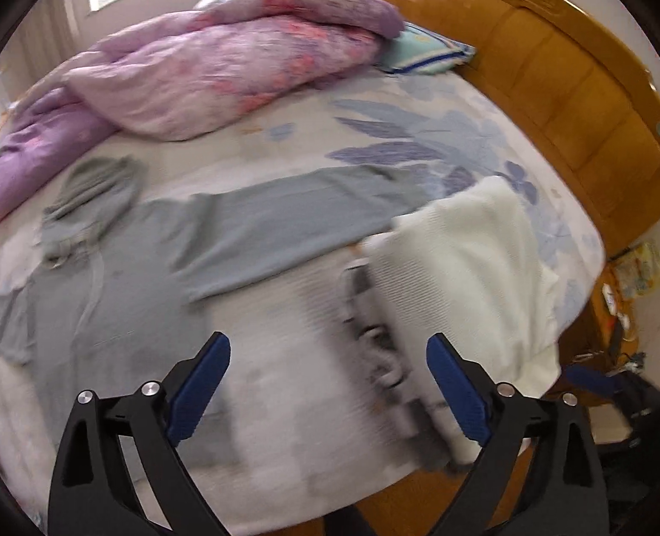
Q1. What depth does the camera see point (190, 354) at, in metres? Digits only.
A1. 0.300

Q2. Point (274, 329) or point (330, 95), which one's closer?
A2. point (274, 329)

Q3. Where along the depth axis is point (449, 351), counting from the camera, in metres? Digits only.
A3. 0.095

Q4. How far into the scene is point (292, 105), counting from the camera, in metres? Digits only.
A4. 0.529

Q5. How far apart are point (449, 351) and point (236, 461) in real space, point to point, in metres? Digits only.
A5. 0.320

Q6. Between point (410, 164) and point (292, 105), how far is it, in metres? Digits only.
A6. 0.310

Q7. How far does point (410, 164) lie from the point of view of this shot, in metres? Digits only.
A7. 0.487

